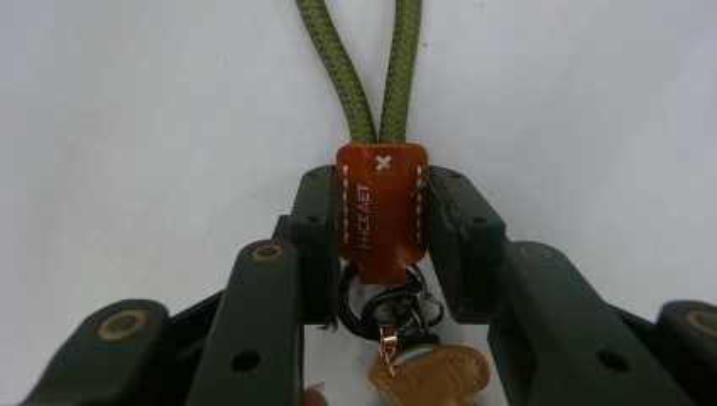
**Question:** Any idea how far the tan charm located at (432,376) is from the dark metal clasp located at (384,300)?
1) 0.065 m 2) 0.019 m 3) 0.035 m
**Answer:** 3

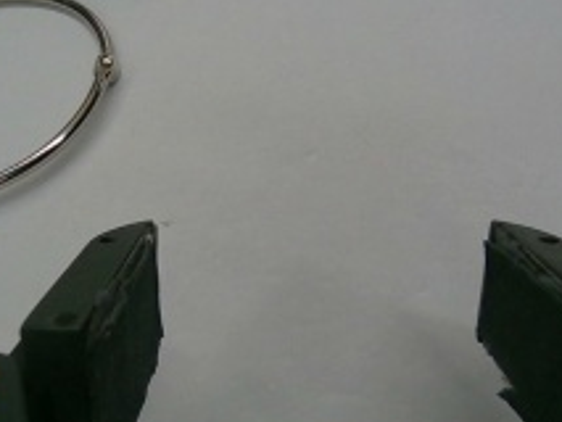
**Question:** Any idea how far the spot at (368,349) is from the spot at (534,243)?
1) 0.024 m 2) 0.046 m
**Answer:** 2

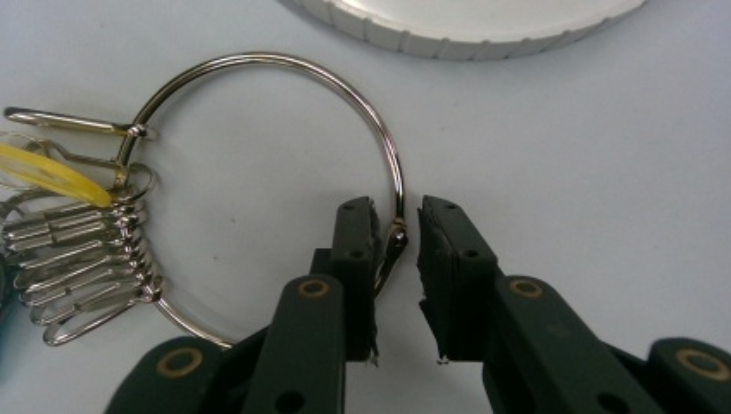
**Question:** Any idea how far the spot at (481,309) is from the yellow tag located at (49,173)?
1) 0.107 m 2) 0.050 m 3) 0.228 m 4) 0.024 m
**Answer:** 1

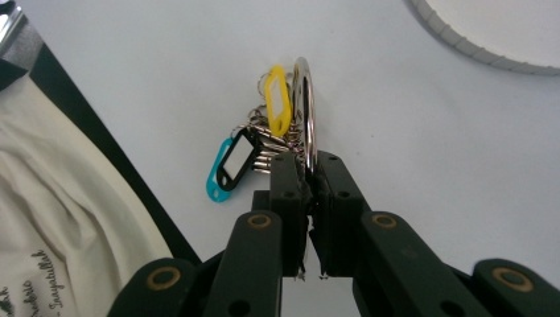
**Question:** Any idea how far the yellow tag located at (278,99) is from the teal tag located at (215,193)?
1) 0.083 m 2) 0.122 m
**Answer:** 1

